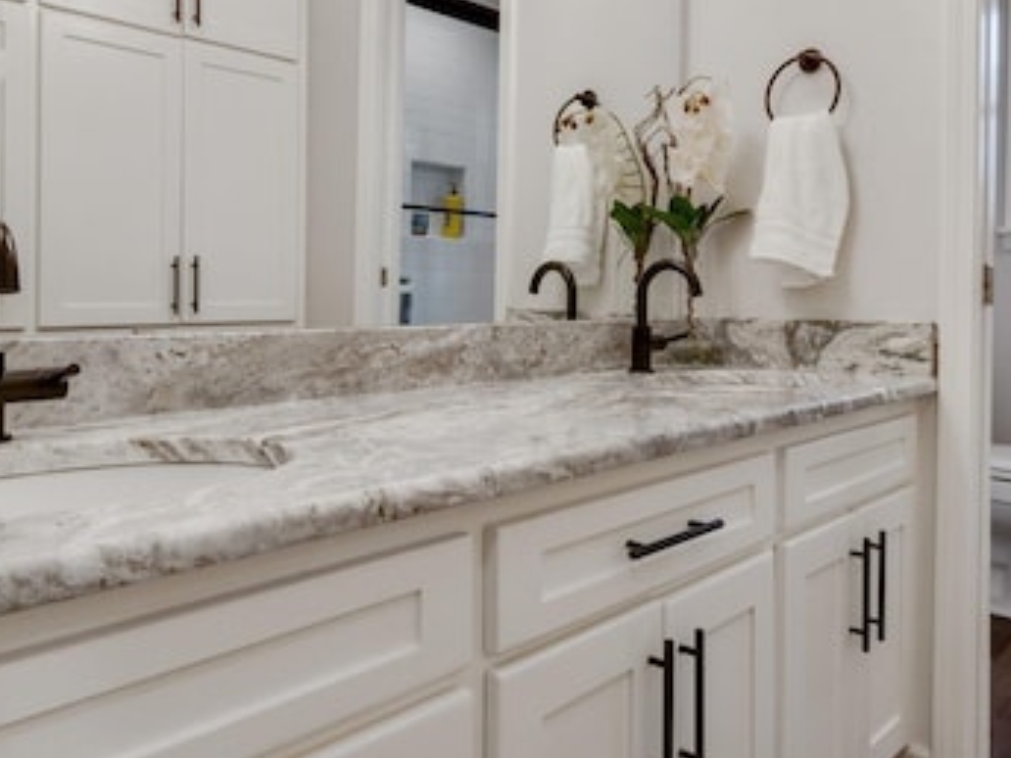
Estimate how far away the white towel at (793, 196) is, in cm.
178.6
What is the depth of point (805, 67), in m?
1.854
